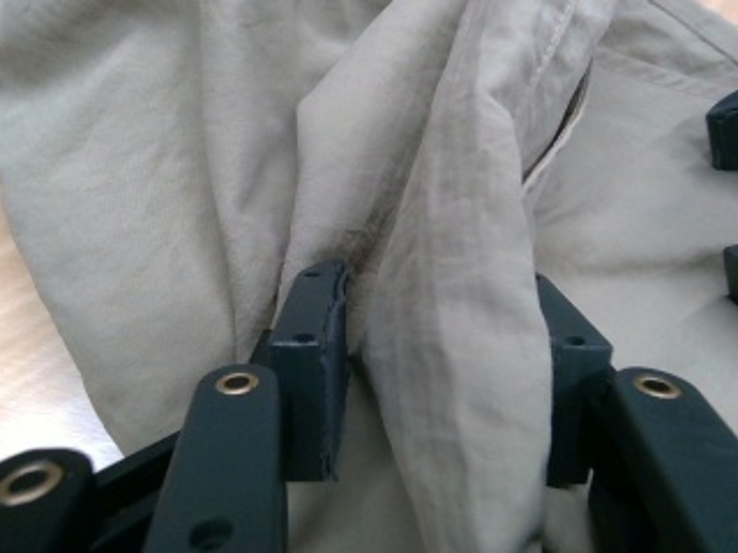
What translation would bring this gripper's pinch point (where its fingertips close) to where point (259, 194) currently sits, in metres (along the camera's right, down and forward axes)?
(-0.035, -0.026, 0.001)

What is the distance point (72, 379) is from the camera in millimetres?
97

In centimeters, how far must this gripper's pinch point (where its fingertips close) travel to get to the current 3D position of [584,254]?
4.5

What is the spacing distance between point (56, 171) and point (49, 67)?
0.038 meters

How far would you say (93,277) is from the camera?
9.9cm

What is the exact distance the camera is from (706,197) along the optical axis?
0.482ft

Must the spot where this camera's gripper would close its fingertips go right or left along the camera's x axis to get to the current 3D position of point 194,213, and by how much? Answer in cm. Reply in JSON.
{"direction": "left", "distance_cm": 4.8}

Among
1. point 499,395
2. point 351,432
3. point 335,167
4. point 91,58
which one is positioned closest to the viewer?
point 499,395

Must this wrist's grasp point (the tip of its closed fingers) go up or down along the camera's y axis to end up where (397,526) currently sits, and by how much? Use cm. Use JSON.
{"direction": "down", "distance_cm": 3.5}

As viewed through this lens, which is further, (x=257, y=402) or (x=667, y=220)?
(x=667, y=220)

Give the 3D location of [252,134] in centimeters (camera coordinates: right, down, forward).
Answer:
(-2.8, -3.5, 12.2)

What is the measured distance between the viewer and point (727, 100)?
14.5cm

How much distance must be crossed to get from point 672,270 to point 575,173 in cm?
3.8

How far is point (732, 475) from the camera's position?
0.166ft

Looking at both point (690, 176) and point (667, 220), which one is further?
point (690, 176)

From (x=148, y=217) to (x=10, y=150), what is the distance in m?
0.038

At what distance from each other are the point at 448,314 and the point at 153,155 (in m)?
0.085

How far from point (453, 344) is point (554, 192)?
86 millimetres

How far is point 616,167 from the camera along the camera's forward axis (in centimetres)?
14.5

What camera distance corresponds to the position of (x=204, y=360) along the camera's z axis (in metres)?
0.092

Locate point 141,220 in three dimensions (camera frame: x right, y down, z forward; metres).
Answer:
(-0.048, -0.012, 0.106)

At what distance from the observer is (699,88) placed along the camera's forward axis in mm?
168

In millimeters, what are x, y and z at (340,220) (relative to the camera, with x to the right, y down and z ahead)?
(-6, -12, 109)

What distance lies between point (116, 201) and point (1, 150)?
0.031 metres

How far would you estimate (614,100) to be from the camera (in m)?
0.164

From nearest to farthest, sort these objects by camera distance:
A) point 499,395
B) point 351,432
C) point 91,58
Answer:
point 499,395 → point 351,432 → point 91,58
